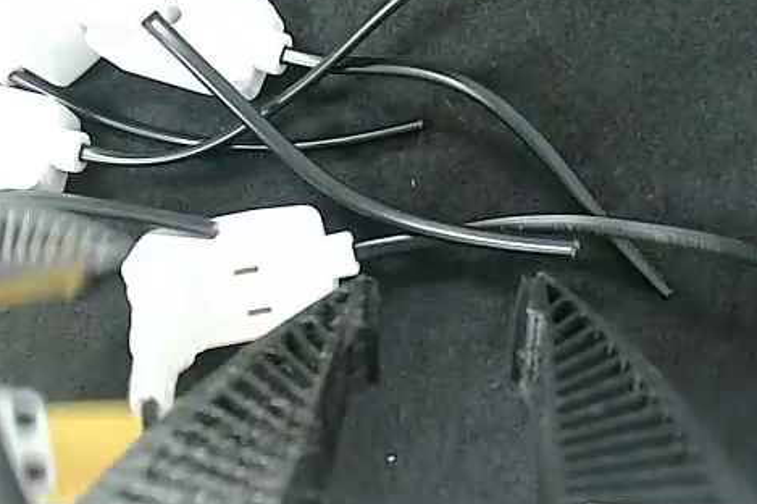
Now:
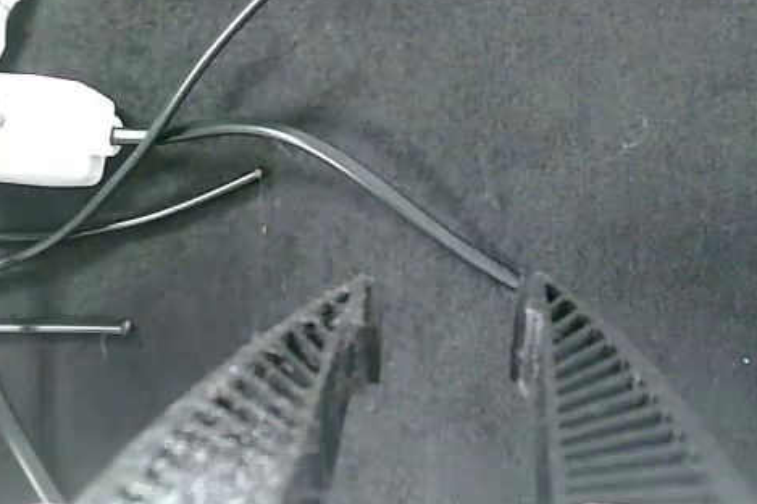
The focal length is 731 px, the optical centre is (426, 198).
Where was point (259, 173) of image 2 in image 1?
[420, 124]
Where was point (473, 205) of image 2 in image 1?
[636, 202]
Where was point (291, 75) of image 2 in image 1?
[469, 30]
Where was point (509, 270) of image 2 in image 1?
[661, 274]
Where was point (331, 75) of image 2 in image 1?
[514, 38]
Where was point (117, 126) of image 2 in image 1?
[288, 46]
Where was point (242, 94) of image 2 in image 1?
[416, 40]
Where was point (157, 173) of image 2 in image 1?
[315, 103]
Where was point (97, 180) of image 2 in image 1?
[255, 95]
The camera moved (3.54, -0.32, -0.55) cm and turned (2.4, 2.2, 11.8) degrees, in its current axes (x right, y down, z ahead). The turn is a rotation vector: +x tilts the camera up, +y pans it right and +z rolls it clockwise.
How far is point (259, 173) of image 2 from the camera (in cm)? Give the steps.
Match in image 1: (420, 124)
Lens distortion: small
With the camera's turn undone = (420, 124) rotated by (-2.4, -2.2, -11.8) degrees = (380, 160)
Parallax in x = 380 - 259 = 121 px
Pixels from centre = 380 - 426 = -46 px
Depth = (focal length * move right - pixels from centre * move ahead) / parallax = (731 * 3.54 - (-46) * (-0.55)) / 121 = (2587.74 - 25.3) / 121 = 2562.44 / 121 = 21.2 cm
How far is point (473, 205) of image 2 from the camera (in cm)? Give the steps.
Match in image 1: (636, 202)
Lens distortion: small
With the camera's turn undone = (636, 202) rotated by (-2.4, -2.2, -11.8) degrees = (606, 192)
Parallax in x = 606 - 473 = 133 px
Pixels from centre = 606 - 426 = 180 px
Depth = (focal length * move right - pixels from centre * move ahead) / parallax = (731 * 3.54 - 180 * (-0.55)) / 133 = (2587.74 - (-99)) / 133 = 2686.74 / 133 = 20.2 cm
